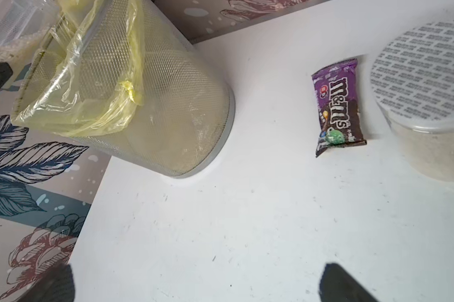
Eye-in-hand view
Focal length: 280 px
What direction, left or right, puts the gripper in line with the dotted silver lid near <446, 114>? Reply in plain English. To bring the tool in line with the dotted silver lid near <446, 114>, nudge it right.
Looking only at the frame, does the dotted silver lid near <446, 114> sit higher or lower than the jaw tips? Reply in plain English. The dotted silver lid near <446, 114> is higher in the frame.
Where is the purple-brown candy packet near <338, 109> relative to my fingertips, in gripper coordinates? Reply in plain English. The hand-frame displacement from the fingertips to the purple-brown candy packet near <338, 109> is 6.9 in right, 2.3 in down and 10.1 in forward.
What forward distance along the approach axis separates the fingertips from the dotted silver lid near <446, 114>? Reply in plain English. The dotted silver lid near <446, 114> lies ahead of the gripper tips, along the gripper axis, by 4.2 in.
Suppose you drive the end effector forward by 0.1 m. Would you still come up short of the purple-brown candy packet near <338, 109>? Yes.
